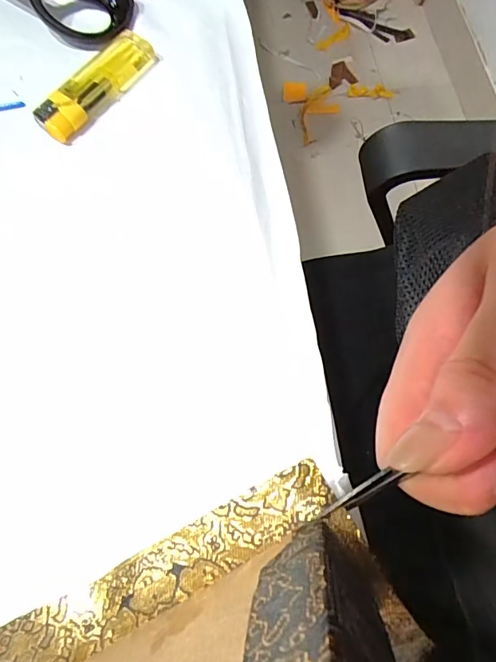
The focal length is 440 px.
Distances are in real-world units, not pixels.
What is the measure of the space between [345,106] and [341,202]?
0.261 m

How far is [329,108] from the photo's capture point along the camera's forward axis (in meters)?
1.144

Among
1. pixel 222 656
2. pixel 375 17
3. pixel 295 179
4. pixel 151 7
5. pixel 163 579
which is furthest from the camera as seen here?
pixel 375 17

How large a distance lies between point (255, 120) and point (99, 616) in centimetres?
23.7

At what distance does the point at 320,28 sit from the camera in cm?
123.0

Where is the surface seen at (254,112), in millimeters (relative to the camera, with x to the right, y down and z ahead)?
(4, -121, 246)

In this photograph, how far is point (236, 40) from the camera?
26.4 centimetres

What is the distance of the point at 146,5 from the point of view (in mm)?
267

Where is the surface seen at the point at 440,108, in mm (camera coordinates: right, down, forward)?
(538, -622, 1240)

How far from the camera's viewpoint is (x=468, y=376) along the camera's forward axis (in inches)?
4.60

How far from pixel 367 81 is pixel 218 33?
1.082m

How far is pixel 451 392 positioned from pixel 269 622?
7.2 cm

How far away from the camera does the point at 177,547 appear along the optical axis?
13.6cm

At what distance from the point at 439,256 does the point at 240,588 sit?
8.11 inches

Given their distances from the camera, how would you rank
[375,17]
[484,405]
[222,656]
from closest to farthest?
[222,656] → [484,405] → [375,17]

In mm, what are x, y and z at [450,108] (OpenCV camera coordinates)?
(572, -629, 1258)

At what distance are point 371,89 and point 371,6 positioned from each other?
0.301 meters

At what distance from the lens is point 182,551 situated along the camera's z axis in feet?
0.443

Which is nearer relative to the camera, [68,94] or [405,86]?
[68,94]

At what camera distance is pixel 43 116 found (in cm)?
22.8

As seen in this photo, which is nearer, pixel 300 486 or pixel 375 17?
pixel 300 486

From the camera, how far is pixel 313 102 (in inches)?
45.05

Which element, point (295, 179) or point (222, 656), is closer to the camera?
point (222, 656)
